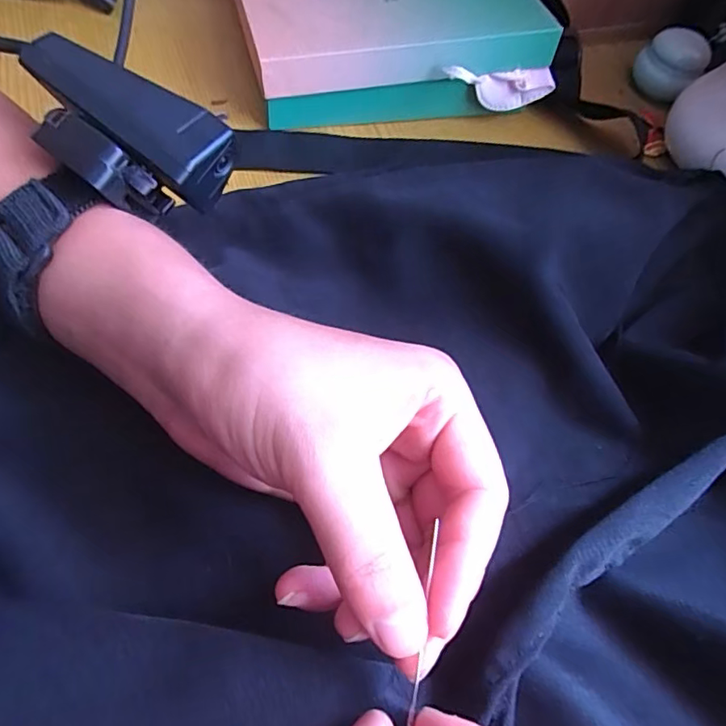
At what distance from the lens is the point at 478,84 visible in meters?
0.305

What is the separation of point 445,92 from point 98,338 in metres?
0.245

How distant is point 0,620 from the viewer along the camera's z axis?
0.174 m

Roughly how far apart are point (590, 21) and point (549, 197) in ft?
0.662

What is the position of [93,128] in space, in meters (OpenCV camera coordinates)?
(-0.090, -0.078, 0.174)

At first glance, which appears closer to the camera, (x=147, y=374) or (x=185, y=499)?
(x=147, y=374)

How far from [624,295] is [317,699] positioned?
21.9 cm

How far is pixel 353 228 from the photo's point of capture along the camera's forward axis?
257 millimetres

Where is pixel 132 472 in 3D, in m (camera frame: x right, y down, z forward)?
(-0.090, 0.043, 0.201)

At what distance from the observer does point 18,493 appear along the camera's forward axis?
0.198 m

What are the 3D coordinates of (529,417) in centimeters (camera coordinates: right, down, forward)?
(7.6, 2.5, 23.6)

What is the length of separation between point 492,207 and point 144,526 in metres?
0.208

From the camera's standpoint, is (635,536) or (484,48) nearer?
(635,536)

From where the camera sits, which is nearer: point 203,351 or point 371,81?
point 203,351

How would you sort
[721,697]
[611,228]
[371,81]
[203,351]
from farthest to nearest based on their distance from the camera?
1. [371,81]
2. [611,228]
3. [721,697]
4. [203,351]

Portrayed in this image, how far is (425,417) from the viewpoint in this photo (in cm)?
16.4

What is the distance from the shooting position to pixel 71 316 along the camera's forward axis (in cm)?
17.7

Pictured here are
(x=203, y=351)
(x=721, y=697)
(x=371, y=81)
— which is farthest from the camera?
(x=371, y=81)

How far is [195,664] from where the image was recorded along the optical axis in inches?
6.34

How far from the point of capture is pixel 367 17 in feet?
0.952

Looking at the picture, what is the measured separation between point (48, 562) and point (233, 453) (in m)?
0.097

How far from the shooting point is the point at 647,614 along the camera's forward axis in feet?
0.610
